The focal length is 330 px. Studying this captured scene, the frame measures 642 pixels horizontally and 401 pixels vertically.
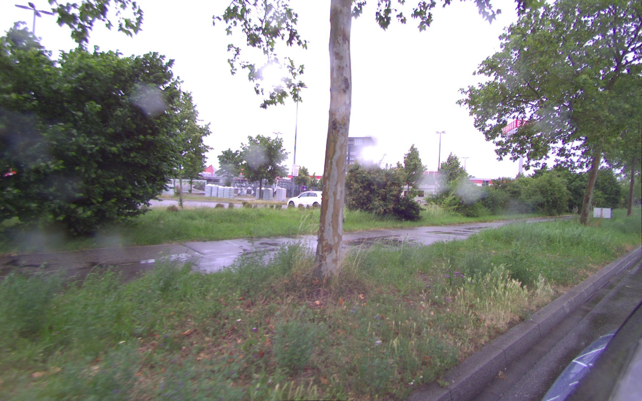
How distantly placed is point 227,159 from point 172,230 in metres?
48.6

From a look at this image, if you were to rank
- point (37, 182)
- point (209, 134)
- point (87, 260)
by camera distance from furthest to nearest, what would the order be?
point (209, 134) → point (37, 182) → point (87, 260)

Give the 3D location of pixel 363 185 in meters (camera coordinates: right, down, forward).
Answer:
(2.50, -0.57, 17.60)

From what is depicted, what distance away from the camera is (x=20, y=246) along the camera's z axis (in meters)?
6.92

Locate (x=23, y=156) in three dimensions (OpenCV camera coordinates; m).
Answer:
(-6.28, -0.83, 7.11)

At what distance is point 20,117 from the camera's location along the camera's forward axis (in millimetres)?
7075

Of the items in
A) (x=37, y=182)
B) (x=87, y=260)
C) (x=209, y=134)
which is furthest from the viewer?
(x=209, y=134)

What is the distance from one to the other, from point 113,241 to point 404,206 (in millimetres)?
13316

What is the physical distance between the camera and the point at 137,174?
859cm

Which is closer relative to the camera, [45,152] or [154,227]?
[45,152]

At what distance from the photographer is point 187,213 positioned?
1429cm

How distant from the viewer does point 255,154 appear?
117 ft

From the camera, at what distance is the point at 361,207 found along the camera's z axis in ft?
56.6

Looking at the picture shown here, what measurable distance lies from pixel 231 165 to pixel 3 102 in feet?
161

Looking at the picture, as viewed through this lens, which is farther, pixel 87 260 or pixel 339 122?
pixel 87 260

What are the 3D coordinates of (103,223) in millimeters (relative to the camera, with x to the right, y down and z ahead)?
(-5679, 684, 8851)

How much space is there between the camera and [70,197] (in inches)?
310

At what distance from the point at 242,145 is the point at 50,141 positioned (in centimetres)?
2945

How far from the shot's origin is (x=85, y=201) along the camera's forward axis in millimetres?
8090

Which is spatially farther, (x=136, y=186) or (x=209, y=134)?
(x=209, y=134)

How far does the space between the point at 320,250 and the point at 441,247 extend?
3010mm

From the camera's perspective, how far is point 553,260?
708 centimetres

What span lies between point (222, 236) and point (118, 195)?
293cm
